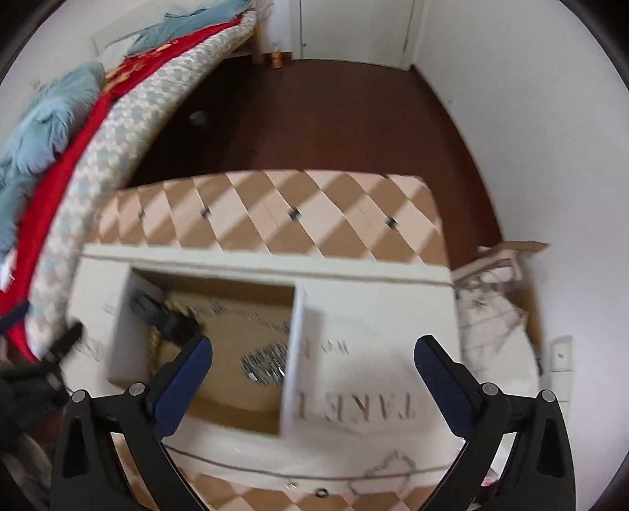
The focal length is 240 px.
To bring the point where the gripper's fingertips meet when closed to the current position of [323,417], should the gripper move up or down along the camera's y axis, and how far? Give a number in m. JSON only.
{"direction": "down", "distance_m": 0.112}

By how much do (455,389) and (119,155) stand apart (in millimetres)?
672

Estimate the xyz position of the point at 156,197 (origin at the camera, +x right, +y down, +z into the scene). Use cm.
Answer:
(-24.2, -10.8, 30.9)

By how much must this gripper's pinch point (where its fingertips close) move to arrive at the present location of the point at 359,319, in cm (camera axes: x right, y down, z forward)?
(4.7, 1.8, 11.6)

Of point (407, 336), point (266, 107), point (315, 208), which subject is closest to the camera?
point (407, 336)

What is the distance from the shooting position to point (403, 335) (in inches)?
9.39

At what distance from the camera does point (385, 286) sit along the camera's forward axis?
0.258 m

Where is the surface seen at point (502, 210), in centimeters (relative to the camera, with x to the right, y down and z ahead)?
(73.0, -21.7, 70.3)

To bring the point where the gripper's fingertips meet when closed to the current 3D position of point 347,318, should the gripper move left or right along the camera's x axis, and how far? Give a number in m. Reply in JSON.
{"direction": "right", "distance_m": 0.035}

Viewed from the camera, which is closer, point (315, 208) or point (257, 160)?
point (315, 208)

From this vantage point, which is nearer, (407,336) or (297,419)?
(297,419)

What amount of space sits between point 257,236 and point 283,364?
0.484 ft

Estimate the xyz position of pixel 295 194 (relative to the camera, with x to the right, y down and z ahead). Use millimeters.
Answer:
(-22, -94, 303)

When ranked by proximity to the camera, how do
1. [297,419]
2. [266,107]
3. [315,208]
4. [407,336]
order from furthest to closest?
[266,107], [315,208], [407,336], [297,419]

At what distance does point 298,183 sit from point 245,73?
5.633ft

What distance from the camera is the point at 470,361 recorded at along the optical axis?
0.458m

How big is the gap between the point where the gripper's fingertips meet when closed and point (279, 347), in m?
0.118

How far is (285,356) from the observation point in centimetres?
22.8

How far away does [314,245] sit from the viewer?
0.276 m

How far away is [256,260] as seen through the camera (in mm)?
269

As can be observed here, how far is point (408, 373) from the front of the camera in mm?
223

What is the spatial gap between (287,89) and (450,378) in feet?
5.181

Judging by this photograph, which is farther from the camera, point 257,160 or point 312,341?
point 257,160

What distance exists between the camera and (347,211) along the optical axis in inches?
11.57

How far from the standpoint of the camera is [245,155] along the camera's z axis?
93.9 cm

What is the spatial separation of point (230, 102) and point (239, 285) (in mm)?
1426

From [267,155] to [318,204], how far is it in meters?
0.775
